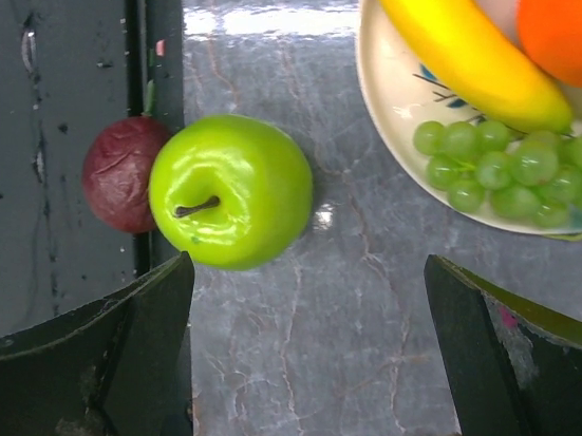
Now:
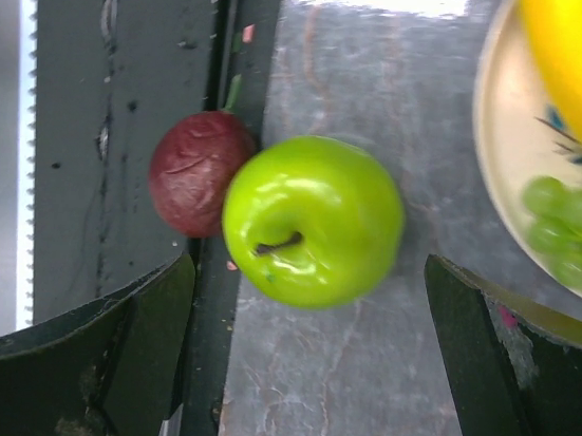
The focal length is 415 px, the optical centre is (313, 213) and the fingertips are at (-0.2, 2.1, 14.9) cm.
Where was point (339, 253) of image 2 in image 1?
[254, 208]
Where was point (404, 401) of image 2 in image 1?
[357, 357]
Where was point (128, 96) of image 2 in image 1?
[57, 120]
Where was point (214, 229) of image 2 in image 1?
[149, 220]
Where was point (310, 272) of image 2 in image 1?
[230, 231]
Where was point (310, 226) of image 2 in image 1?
[224, 188]
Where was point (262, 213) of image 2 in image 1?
[179, 181]
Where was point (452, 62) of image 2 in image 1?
[335, 41]
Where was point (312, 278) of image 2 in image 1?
[233, 236]
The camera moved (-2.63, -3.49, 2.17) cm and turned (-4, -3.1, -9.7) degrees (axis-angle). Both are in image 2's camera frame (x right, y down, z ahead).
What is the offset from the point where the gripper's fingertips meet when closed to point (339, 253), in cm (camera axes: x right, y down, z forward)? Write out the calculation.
In image 1: (254, 208)
Lens distortion: small
Without the rotation = (254, 208) rotated by (4, 3.1, 9.7) degrees = (281, 171)
Shift in y = 171 - 253 = -82 px
Pixels from centre = 171 - 213 = -42 px
Depth = (focal length * move down - pixels from centre * move ahead) / shift = (415 * (-3.49) - (-42) * 2.17) / (-82) = (-1448.35 - (-91.14)) / (-82) = -1357.21 / (-82) = 16.6 cm
Right of the camera = (x - centre x) * depth / focal length = (339 - 313) * 16.6 / 415 = 1.0 cm
Down from the camera = (y - centre y) * depth / focal length = (253 - 213) * 16.6 / 415 = 1.6 cm
Offset = (right, down, depth) - fingertips = (1.0, 1.6, 16.6) - (-0.2, 2.1, 14.9) = (1.2, -0.5, 1.7) cm
Between the fingers? maybe
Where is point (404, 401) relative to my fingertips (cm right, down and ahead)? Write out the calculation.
In image 1: (357, 357)
Lens distortion: small
Without the rotation = (357, 357) rotated by (4, 3.1, 9.7) degrees = (356, 333)
Shift in y = 333 - 401 = -68 px
Pixels from centre = 333 - 213 = 120 px
Depth = (focal length * move down - pixels from centre * move ahead) / shift = (415 * (-3.49) - 120 * 2.17) / (-68) = (-1448.35 - 260.4) / (-68) = -1708.75 / (-68) = 25.1 cm
Right of the camera = (x - centre x) * depth / focal length = (404 - 313) * 25.1 / 415 = 5.5 cm
Down from the camera = (y - centre y) * depth / focal length = (401 - 213) * 25.1 / 415 = 11.4 cm
Offset = (right, down, depth) - fingertips = (5.5, 11.4, 25.1) - (-0.2, 2.1, 14.9) = (5.7, 9.3, 10.2) cm
Between the fingers? no
